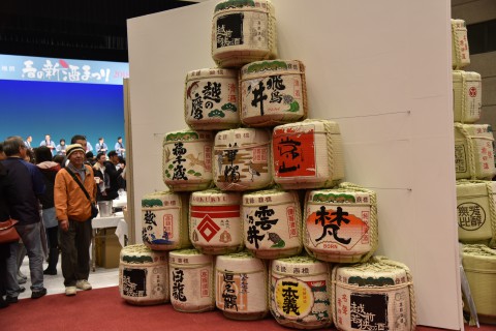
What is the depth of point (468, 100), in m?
3.77
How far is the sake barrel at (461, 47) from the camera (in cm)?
383.4
